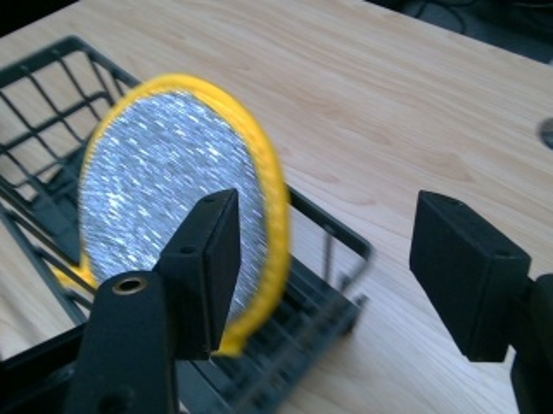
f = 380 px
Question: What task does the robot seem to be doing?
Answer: It seems to be putting a scrubber into a rack or taking it out.

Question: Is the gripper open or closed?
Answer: The gripper is open.

Question: how far away is the round yellow-rimmed scrubber at (173, 199) from the camera in this shot
[inches]
Answer: It's about 6.2 inches away.

Question: What is the distance between pixel (484, 271) and the round yellow-rimmed scrubber at (173, 199), measured point to point in inches?
Answer: Straight line: 4.7 inches.

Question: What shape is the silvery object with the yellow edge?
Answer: Round or oval, and flat

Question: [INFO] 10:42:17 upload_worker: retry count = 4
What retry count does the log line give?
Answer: 4 retries

